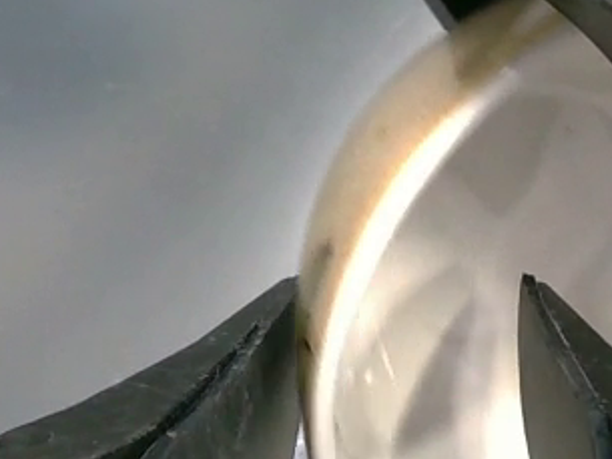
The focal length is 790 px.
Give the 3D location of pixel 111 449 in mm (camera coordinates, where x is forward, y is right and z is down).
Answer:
(76, -17, 20)

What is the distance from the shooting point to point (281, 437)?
0.422 feet

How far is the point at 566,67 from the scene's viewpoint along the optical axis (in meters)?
0.111

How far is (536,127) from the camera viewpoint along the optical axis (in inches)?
5.14

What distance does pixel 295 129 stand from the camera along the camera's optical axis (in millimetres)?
407

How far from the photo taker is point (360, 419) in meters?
0.130

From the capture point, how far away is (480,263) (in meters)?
0.139

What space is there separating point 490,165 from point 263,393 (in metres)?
0.052

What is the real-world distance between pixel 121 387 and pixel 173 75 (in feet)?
1.141

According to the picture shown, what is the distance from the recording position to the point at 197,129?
419 millimetres

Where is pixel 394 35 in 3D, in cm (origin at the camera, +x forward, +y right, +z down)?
(40.8, 4.6, -10.2)

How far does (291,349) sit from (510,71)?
6.0 centimetres

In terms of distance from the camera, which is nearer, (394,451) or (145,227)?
(394,451)

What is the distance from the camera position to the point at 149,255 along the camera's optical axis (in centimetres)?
40.8

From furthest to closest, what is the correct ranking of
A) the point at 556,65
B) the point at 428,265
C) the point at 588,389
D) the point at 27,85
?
the point at 27,85, the point at 428,265, the point at 556,65, the point at 588,389

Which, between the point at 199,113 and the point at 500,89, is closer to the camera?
the point at 500,89

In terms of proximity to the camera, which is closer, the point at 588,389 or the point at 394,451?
the point at 588,389

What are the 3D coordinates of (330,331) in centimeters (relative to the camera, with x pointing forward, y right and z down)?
(10.4, 0.3, 1.3)

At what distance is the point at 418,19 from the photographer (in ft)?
1.333

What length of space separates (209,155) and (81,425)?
334 millimetres

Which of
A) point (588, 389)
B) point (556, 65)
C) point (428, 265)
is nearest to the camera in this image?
point (588, 389)

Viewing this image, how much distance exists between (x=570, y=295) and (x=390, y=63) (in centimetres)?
27.6

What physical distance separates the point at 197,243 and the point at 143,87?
92 mm
